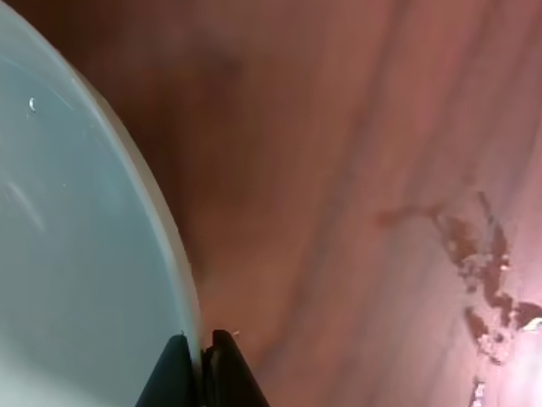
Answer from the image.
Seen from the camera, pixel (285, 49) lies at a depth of 7 in.
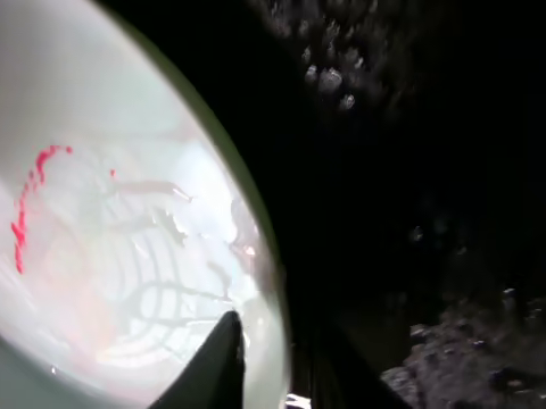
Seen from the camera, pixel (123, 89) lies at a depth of 4 in.
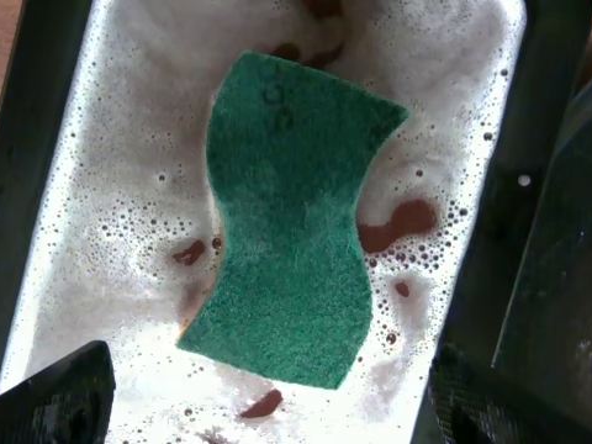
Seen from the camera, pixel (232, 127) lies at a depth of 6 in.
